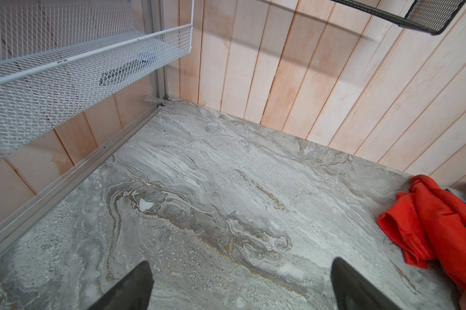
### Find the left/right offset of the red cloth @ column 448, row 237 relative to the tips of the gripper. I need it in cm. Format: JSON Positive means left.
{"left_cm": -31.7}

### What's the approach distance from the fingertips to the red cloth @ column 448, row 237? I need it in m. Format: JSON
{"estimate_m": 0.134}

